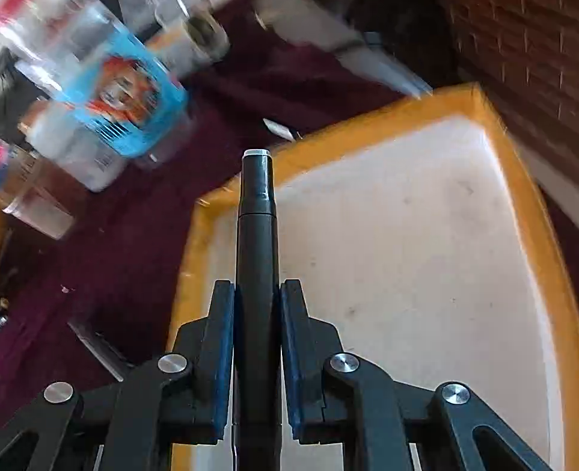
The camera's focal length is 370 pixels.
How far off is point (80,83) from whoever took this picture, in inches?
It's 10.4 inches away.
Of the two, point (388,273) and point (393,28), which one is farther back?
The farther one is point (393,28).
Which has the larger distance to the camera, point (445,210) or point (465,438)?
My answer is point (445,210).
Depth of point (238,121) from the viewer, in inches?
11.9 inches.
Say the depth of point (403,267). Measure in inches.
About 7.4 inches from the camera.
